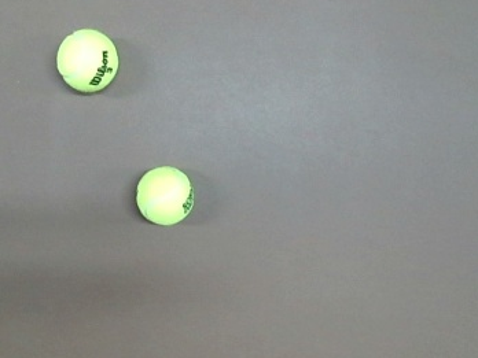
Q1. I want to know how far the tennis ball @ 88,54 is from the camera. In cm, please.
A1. 57.4 cm.

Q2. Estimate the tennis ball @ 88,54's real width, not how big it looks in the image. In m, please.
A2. 0.065 m.

